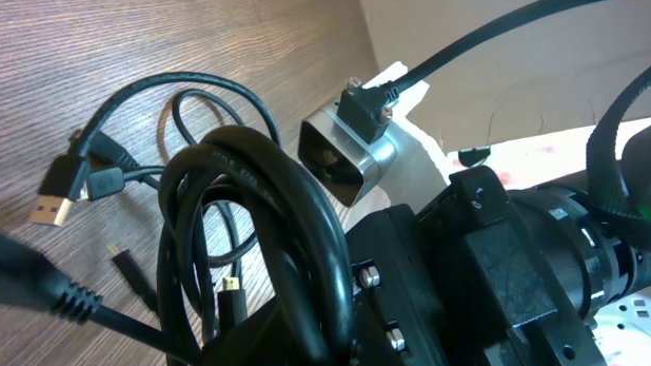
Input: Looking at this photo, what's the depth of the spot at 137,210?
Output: 230 mm
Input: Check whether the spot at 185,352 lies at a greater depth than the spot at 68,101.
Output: no
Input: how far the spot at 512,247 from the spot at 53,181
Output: 193 mm
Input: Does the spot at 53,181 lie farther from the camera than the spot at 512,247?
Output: yes
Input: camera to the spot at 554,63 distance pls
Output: 734 mm
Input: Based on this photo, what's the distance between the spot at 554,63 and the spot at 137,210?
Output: 848 mm
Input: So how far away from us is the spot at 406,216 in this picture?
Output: 124 mm
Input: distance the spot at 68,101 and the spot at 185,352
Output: 167 mm
